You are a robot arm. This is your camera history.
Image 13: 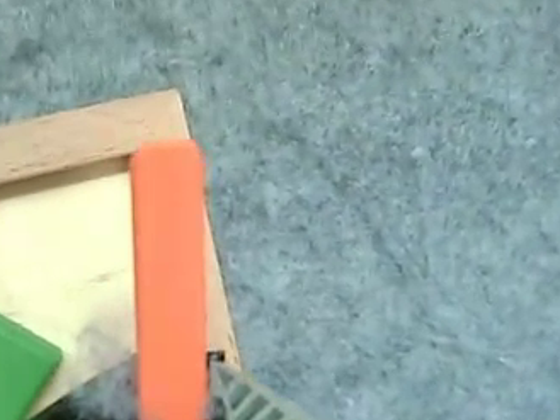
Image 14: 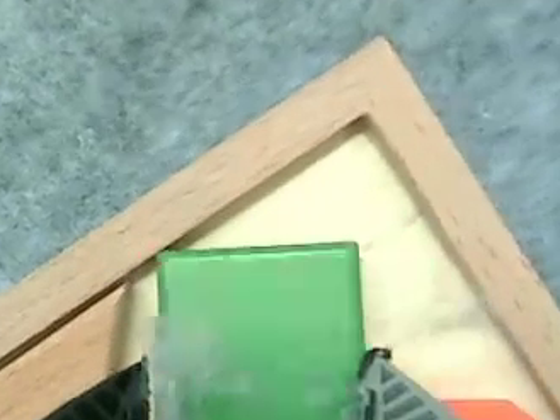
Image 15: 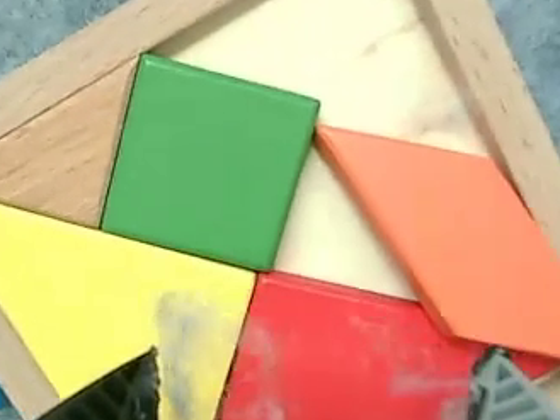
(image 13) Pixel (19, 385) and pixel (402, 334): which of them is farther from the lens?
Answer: pixel (402, 334)
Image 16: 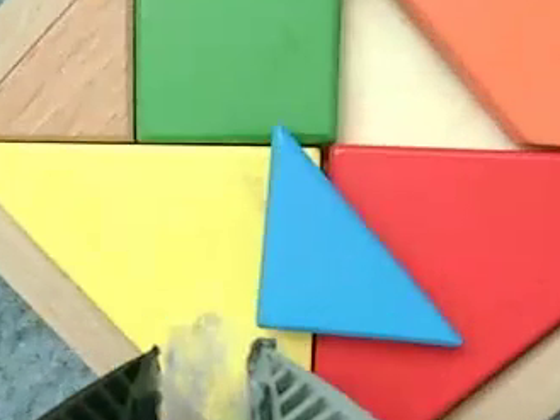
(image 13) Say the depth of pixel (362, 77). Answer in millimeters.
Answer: 156
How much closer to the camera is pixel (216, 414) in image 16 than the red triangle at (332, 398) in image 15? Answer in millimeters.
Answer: 31
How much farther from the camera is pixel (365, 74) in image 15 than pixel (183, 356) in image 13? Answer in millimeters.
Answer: 49
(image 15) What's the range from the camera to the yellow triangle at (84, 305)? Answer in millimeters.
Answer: 153
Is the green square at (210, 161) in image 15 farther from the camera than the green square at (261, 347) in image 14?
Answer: Yes
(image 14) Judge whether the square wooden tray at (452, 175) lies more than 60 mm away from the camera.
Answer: Yes
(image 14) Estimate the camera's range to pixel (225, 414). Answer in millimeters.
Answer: 119
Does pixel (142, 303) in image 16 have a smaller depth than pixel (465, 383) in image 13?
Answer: Yes
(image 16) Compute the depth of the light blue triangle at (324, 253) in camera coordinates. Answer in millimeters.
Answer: 133
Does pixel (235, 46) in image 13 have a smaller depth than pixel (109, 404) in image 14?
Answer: No
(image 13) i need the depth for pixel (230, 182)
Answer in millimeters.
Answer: 150
